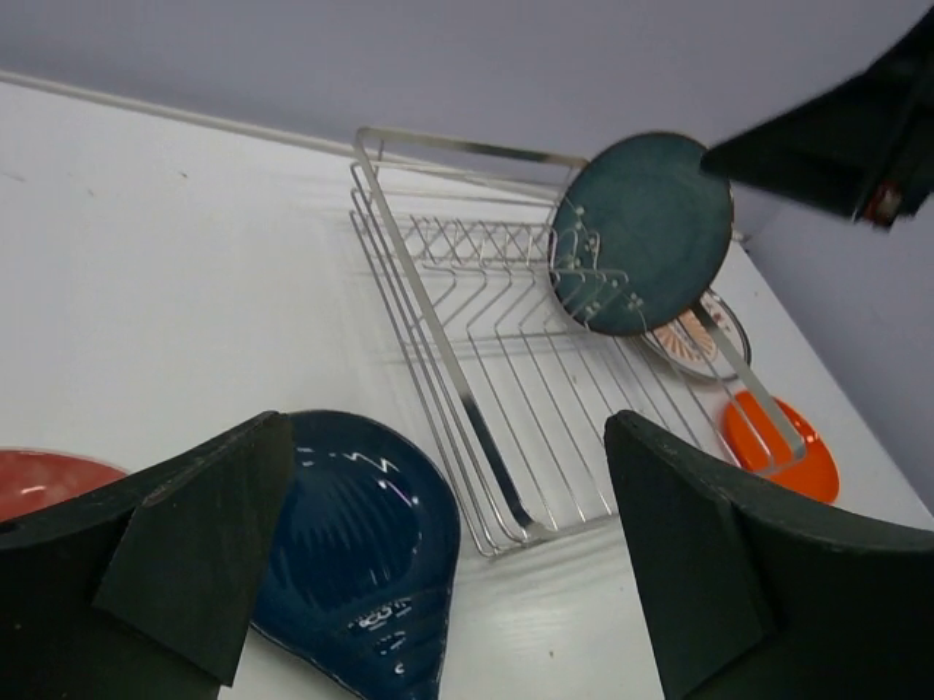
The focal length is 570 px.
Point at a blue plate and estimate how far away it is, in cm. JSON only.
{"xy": [639, 215], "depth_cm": 55.6}
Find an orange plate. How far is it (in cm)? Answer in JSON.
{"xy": [812, 477], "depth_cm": 63.5}
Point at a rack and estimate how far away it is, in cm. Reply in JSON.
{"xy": [520, 387], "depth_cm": 55.0}
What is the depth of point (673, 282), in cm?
52.3
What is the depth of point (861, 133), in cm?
26.8
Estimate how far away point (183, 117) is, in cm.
60.2
